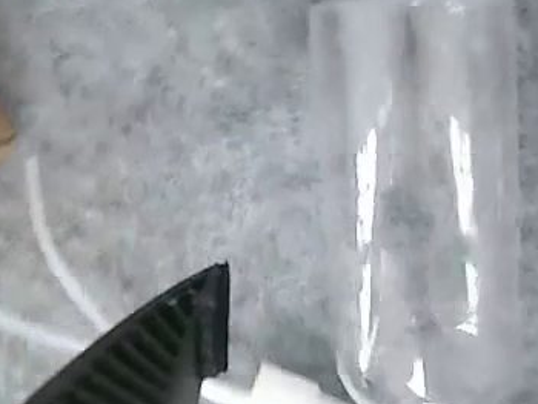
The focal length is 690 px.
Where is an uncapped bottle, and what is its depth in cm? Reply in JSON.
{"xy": [421, 195], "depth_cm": 17.6}
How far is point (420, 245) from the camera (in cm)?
17.8
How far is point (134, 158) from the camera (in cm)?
19.3
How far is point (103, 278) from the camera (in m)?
0.202
